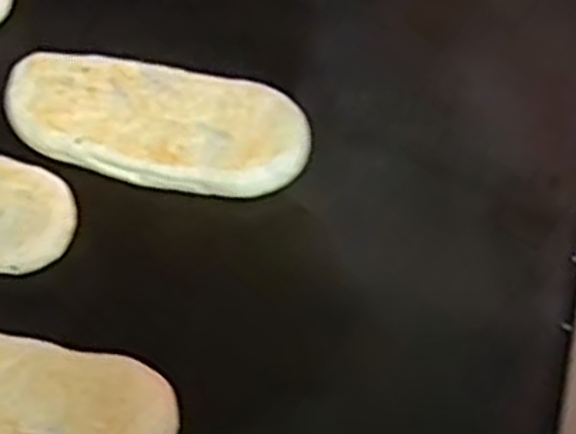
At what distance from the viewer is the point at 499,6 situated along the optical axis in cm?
57.2

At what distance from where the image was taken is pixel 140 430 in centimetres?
43.9

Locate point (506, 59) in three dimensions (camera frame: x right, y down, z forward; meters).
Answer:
(0.128, -0.092, 0.558)

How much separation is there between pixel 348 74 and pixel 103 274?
180 millimetres

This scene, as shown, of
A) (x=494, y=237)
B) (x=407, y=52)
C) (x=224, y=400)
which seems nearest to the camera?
(x=224, y=400)

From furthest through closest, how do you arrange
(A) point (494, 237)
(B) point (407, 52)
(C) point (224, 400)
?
1. (B) point (407, 52)
2. (A) point (494, 237)
3. (C) point (224, 400)

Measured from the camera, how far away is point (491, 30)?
1.859 ft

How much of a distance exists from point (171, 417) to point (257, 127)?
157mm

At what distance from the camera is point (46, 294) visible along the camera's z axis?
48.6cm

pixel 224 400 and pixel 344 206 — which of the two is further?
pixel 344 206

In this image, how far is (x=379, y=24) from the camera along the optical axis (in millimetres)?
561

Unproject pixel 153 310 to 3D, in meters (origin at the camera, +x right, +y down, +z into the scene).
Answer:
(-0.068, 0.047, 0.476)

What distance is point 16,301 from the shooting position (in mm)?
486

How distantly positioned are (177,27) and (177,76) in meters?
0.051

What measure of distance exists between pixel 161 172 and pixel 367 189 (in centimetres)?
11.1

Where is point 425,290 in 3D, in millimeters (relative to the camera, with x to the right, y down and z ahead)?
(70, 38, 484)

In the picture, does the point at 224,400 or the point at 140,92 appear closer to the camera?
the point at 224,400

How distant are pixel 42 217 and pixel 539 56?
0.980ft

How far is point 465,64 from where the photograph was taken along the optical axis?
55.4 centimetres

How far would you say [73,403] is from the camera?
43.9cm

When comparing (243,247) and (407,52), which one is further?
(407,52)

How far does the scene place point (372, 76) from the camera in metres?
0.543

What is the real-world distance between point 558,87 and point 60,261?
0.295 meters
